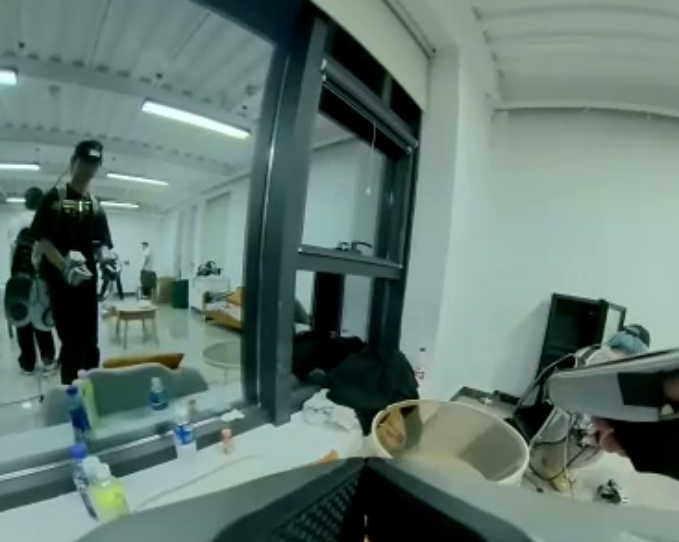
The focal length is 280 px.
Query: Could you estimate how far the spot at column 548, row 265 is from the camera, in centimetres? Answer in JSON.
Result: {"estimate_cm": 197.9}
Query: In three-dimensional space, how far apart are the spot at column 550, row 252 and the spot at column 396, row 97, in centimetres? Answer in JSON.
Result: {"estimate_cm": 169.0}
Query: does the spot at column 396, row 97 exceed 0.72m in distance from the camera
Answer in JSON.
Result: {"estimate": true}
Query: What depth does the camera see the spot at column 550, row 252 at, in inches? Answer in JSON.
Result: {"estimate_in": 77.8}
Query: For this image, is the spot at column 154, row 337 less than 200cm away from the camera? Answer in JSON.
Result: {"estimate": false}
